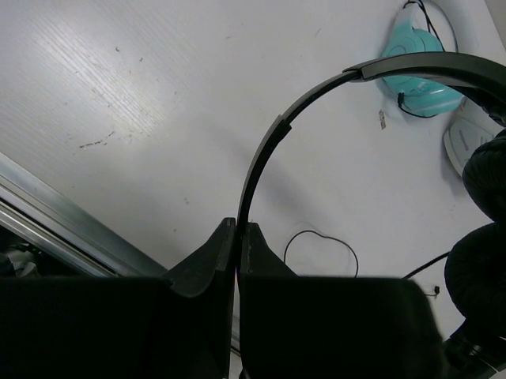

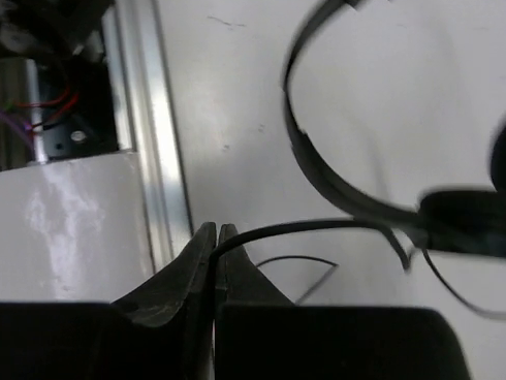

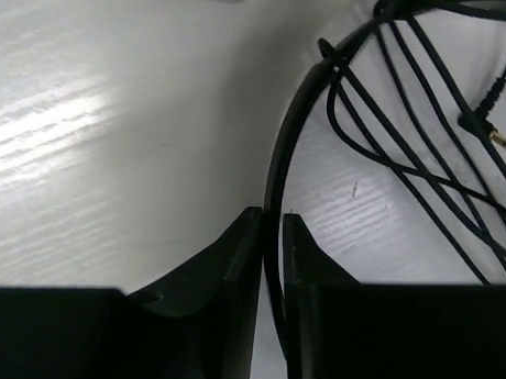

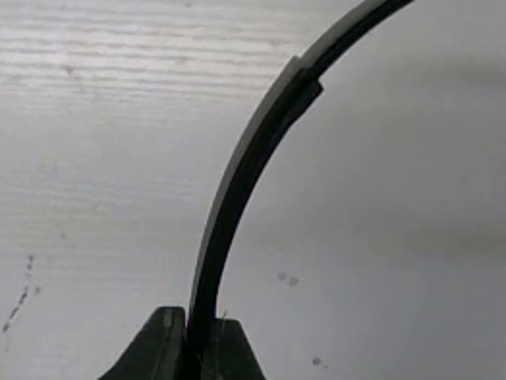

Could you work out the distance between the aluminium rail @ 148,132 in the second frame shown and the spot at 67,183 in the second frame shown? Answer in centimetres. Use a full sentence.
The segment joining the aluminium rail @ 148,132 in the second frame shown and the spot at 67,183 in the second frame shown has a length of 9cm.
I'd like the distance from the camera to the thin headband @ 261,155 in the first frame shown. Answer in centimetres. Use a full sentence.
The thin headband @ 261,155 in the first frame shown sits 12cm from the camera.
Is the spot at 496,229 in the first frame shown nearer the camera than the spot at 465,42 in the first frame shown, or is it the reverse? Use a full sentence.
Of the spot at 496,229 in the first frame shown and the spot at 465,42 in the first frame shown, nearest the camera position is the spot at 496,229 in the first frame shown.
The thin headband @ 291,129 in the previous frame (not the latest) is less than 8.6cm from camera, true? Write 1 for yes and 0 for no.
0
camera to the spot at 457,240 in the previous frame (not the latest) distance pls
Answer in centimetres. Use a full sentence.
From the lens, the spot at 457,240 in the previous frame (not the latest) is about 18cm away.
